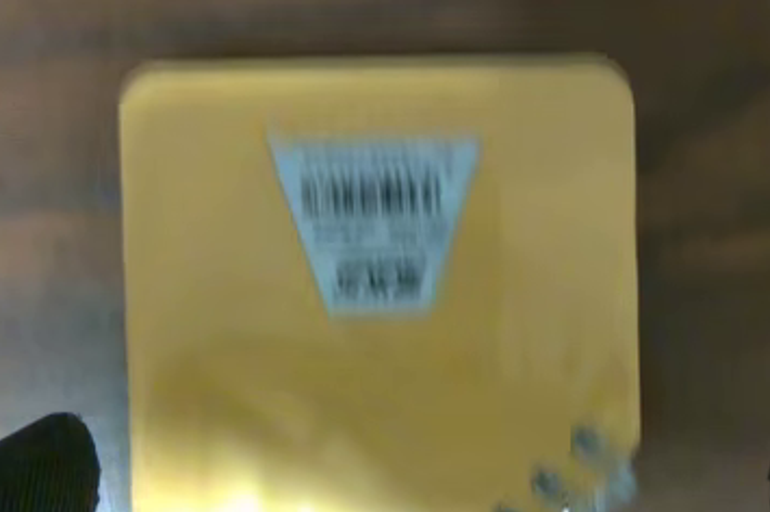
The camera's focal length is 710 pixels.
- Could you work out how far sideways the hand must move to line up with the barcode at <341, 194>? (in inches)
- left by 0.5 in
- Project the fingertip-to-barcode at <341, 194> vector onto the approach axis: how long is it? (in inches)
- 1.0 in
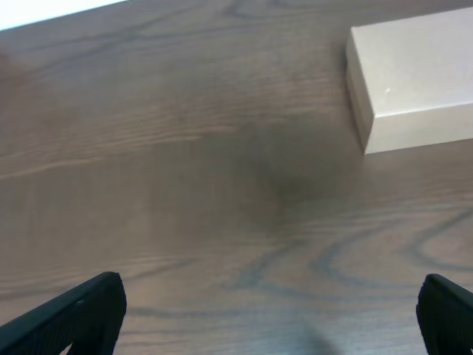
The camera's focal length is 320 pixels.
- Could you work out how far sideways the hand must move to line up with the box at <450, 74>? (in inches)
- right by 8.0 in
- Project the fingertip-to-box vector onto the approach axis: how long is it? (in inches)
- 11.7 in
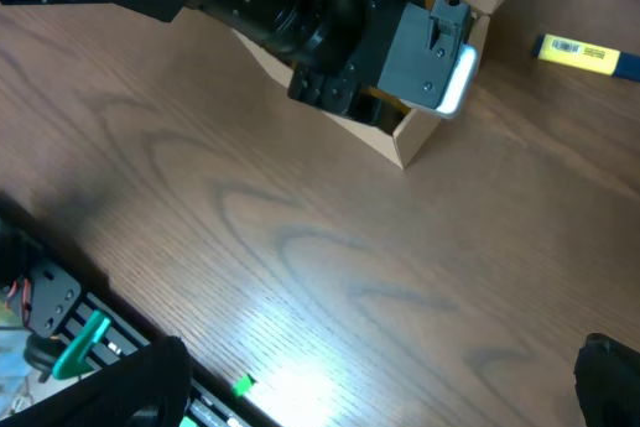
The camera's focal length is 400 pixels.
- Could you work out how far sideways the hand must move to line up with the highlighter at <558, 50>? (in inches)
- right by 7.2 in
- Project the fingertip-to-box at <399, 144> vector onto the approach axis: how long is it? (in inches)
- 11.0 in
